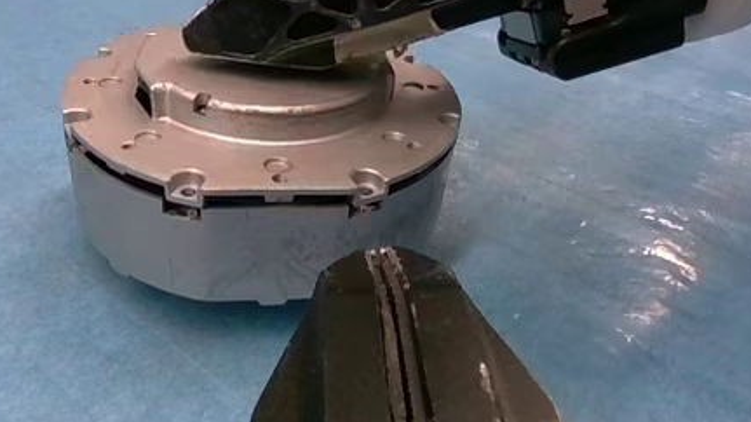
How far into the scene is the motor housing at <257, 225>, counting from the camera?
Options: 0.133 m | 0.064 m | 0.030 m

0.133 m

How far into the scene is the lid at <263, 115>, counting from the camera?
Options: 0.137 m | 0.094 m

0.137 m

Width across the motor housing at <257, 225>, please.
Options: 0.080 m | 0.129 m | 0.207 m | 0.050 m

0.050 m

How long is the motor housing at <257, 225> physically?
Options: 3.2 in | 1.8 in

3.2 in

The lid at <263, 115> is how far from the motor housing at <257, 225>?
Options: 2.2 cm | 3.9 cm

2.2 cm

